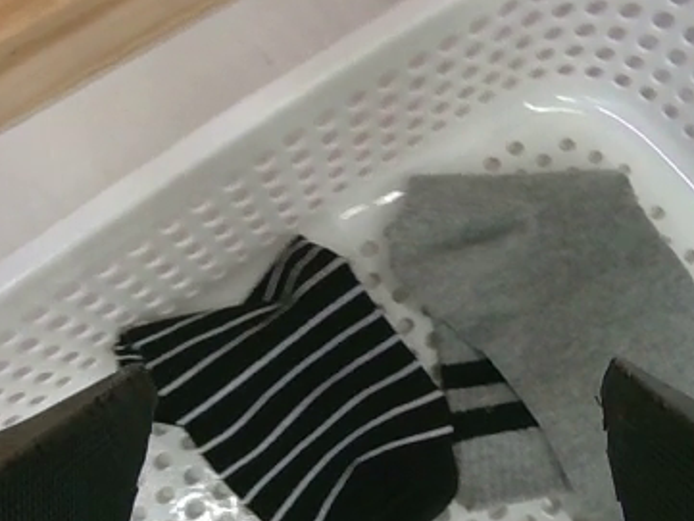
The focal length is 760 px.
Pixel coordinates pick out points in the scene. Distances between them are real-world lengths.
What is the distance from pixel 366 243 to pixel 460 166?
48 millimetres

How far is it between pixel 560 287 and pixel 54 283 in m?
0.169

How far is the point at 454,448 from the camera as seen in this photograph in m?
0.264

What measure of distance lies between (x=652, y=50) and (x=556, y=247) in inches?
3.07

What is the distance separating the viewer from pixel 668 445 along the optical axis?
4.55 inches

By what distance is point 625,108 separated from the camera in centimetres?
29.4

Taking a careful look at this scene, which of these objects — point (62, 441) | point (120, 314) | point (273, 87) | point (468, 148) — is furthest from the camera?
point (468, 148)

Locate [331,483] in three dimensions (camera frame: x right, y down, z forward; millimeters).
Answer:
(-5, 76, 256)

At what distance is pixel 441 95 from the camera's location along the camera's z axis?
0.265 meters

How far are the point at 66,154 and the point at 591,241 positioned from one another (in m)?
0.206

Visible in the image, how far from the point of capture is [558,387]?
261 mm

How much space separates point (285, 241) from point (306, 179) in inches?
1.23

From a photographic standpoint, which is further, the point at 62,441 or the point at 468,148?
the point at 468,148

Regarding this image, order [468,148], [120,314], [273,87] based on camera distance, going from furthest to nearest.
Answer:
[468,148], [120,314], [273,87]

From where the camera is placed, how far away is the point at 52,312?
227 mm

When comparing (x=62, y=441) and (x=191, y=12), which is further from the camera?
(x=191, y=12)

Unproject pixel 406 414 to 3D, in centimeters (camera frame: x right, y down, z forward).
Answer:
(2.1, 5.4, 26.1)

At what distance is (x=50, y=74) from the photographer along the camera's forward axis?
0.292 meters

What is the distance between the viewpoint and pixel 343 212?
290 millimetres

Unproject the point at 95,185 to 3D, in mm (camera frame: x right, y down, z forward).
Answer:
(-99, -29, 303)

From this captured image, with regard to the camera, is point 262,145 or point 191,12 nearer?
point 262,145

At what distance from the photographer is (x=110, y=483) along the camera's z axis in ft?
0.419
